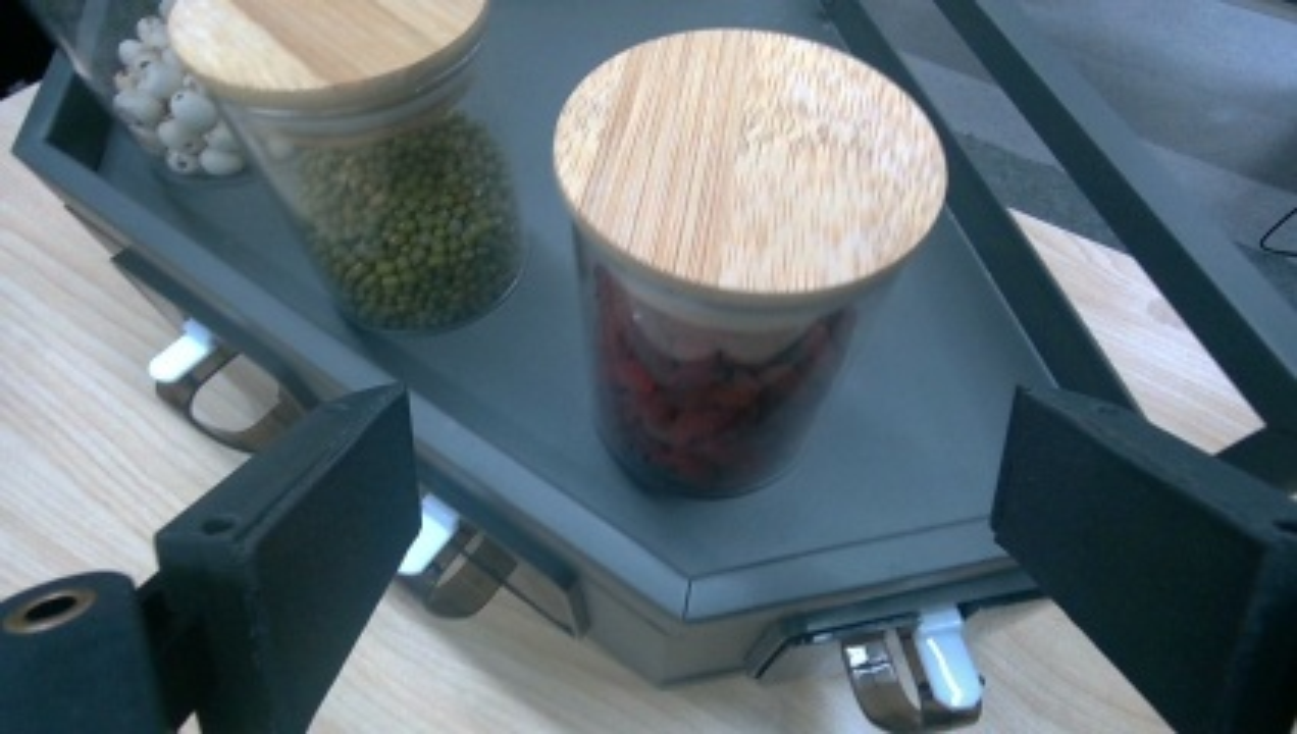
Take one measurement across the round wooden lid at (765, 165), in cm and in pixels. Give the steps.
Actual size ≈ 6.6 cm
Opposite edges: (558, 165), (943, 165)
Apparent size = 943 − 558 = 385 px
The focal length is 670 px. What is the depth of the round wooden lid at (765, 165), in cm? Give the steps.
Distance from the camera = focal length × actual size / apparent size = 670 × 6.6 / 385 = 11.5 cm
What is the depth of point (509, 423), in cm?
16.9
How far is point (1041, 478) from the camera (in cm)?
8.6
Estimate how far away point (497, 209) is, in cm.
17.1
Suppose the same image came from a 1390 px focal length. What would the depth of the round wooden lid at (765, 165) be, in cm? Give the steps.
Distance from the camera = focal length × actual size / apparent size = 1390 × 6.6 / 385 = 23.8 cm
